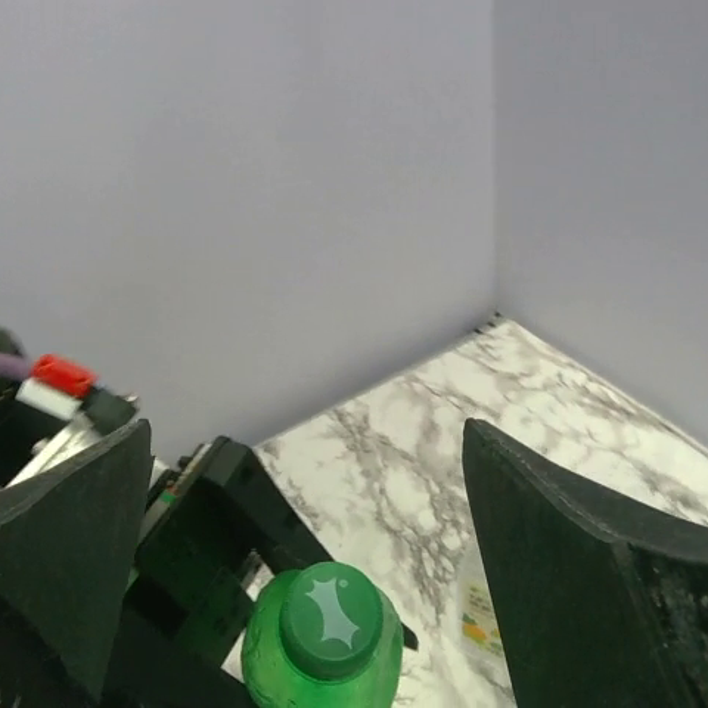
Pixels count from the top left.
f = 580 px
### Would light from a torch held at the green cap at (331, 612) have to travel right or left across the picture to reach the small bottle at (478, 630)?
Right.

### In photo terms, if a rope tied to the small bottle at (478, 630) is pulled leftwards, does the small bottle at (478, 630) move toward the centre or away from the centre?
Toward the centre.

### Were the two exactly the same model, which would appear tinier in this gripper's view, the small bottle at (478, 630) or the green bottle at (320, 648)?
The small bottle.

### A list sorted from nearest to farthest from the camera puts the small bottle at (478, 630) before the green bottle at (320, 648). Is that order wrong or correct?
Wrong.

